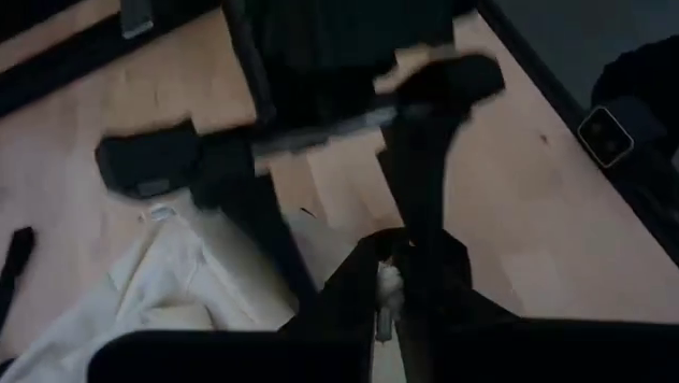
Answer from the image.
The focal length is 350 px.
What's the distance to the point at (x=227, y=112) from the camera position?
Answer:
The camera is 45.2 cm from the point at (x=227, y=112).
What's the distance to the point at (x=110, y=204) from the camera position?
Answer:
The camera is 44.6 cm from the point at (x=110, y=204).
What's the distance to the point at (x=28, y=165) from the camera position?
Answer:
The camera is 51.6 cm from the point at (x=28, y=165).
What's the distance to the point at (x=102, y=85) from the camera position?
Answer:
The camera is 53.9 cm from the point at (x=102, y=85).
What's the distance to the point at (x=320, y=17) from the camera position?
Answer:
The camera is 11.3 cm from the point at (x=320, y=17).
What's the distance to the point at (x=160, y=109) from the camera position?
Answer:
The camera is 48.6 cm from the point at (x=160, y=109).
